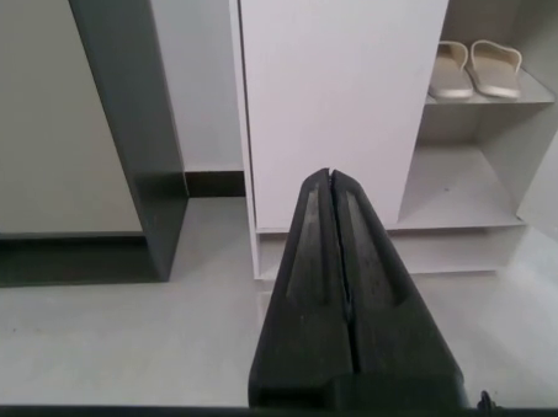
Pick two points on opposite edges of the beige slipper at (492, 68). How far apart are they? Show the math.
Physical size ≈ 7.3 cm
Opposite edges: (467, 65), (517, 71)
Size in the image = sqrt((517 - 467)^2 + (71 - 65)^2) = 50 px
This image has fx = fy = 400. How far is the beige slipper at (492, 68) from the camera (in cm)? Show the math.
Distance from the camera = focal length * physical size / size in the image = 400 * 7.3 / 50 = 58.4 cm
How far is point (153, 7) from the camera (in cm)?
63.1
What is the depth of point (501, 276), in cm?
71.5
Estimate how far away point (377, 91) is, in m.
0.478
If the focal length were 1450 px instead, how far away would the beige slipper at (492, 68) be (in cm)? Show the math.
Distance from the camera = focal length * physical size / size in the image = 1450 * 7.3 / 50 = 211.7 cm
